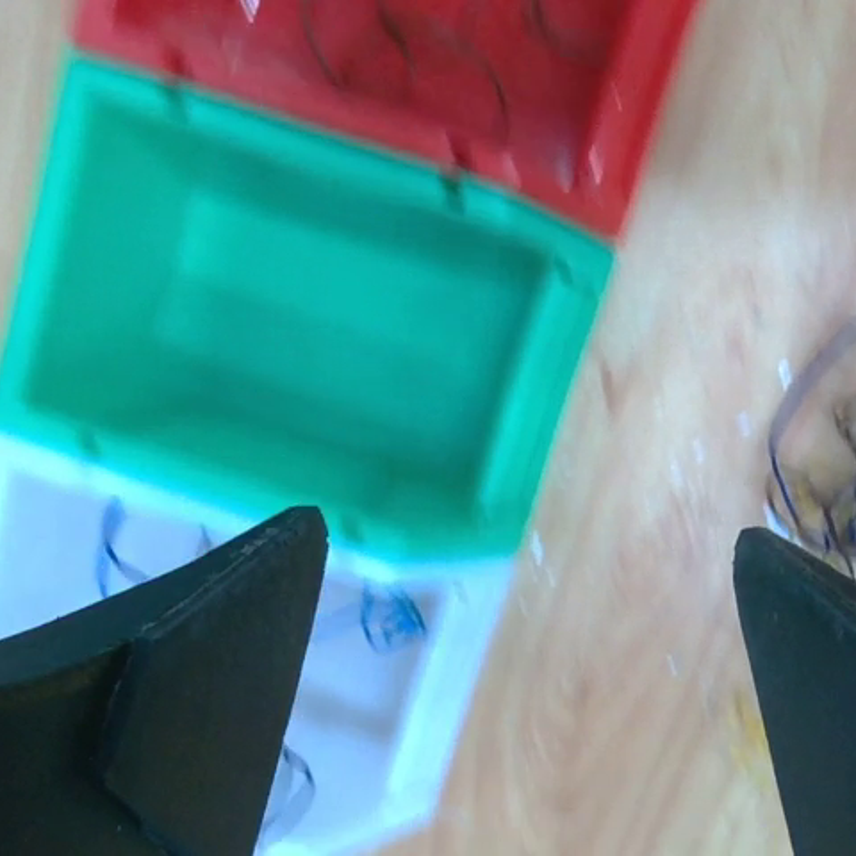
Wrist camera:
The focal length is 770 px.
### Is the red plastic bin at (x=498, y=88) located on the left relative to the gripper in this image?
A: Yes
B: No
A

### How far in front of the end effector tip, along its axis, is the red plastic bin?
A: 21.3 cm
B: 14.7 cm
A

